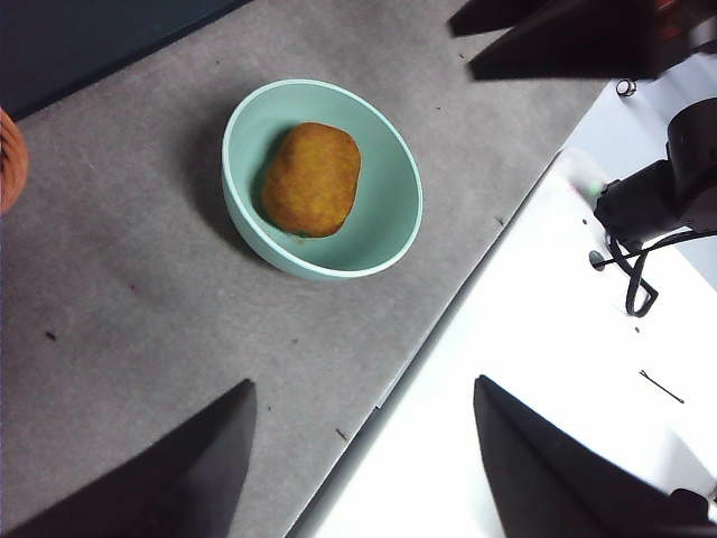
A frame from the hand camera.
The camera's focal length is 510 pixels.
nearer to lens (the black stand at [650, 202] / pixel [187, 341])	pixel [187, 341]
the white floor at [538, 371] distance from lens (millimeters)	382
pixel [294, 38] observed depth (millimeters)	373
depth reading for pixel [523, 295] (millimeters)	399
pixel [335, 118] depth beyond pixel [313, 519] (millimeters)	47
depth reading for pixel [214, 447] (millimeters)	94
estimated depth of pixel [504, 207] (millimeters)	423
